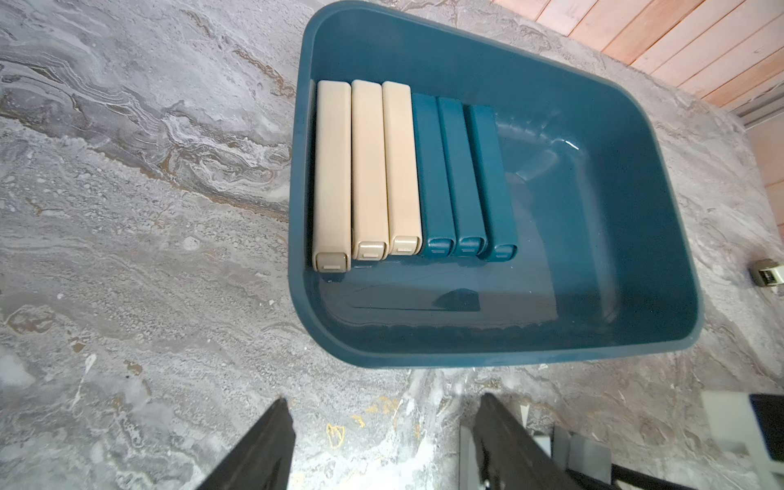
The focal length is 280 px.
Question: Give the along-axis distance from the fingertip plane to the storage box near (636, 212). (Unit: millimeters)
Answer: 202mm more.

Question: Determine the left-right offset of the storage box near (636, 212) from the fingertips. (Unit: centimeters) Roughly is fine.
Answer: For the storage box near (636, 212): 25cm right.

